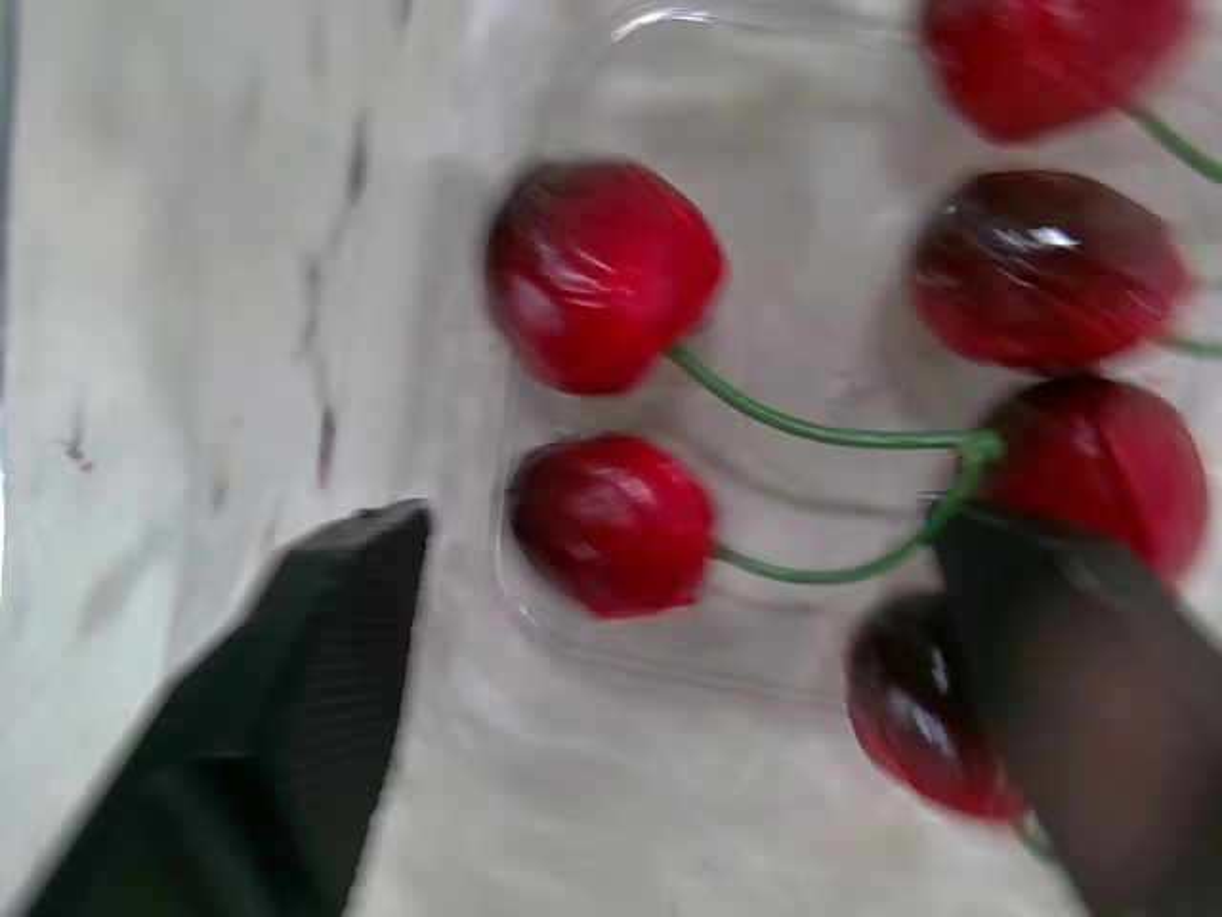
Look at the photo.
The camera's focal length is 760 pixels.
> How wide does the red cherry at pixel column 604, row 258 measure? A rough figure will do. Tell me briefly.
Looks like 3 centimeters.
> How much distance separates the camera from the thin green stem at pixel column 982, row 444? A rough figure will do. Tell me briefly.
Around 9 centimeters.
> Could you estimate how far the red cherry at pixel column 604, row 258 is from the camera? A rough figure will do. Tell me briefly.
Approximately 9 centimeters.
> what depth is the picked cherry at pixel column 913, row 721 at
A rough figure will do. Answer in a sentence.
The camera is 9 centimeters from the picked cherry at pixel column 913, row 721.
